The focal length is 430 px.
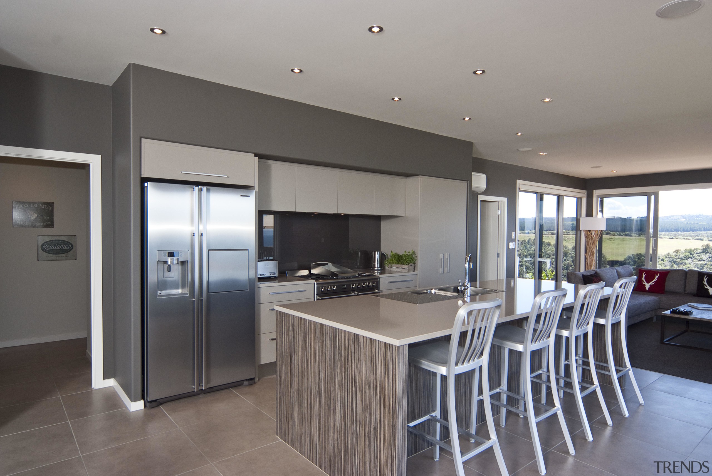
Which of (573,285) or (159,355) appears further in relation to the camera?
(573,285)

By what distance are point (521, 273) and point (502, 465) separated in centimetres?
618

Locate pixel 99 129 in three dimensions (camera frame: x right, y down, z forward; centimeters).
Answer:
(-212, -89, 355)

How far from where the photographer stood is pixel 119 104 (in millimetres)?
3359

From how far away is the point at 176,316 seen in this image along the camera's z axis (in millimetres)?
3301

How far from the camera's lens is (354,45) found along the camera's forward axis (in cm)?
281

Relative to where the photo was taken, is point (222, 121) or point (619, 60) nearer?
point (619, 60)

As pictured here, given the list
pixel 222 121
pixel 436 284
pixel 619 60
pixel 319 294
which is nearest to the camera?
pixel 619 60

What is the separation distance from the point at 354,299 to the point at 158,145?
1.85 meters

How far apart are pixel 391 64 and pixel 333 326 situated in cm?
196

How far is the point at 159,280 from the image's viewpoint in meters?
3.22

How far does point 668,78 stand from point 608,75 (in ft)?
1.61

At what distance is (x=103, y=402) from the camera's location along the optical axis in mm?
3312

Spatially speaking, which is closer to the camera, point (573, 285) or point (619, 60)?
point (619, 60)

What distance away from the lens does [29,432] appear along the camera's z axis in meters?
2.80

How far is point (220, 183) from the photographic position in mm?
3551

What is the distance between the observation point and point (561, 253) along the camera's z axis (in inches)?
342

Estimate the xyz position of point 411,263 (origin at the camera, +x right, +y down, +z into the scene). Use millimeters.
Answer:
(654, 293, 5047)

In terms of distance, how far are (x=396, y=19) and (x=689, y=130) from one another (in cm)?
431

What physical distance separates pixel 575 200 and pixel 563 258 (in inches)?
51.4

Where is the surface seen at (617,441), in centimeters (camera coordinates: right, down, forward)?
(165, 129, 272)

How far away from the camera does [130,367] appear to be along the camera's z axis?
322 centimetres

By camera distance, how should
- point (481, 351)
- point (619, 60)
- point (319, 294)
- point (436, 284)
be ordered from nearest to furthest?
1. point (481, 351)
2. point (619, 60)
3. point (319, 294)
4. point (436, 284)
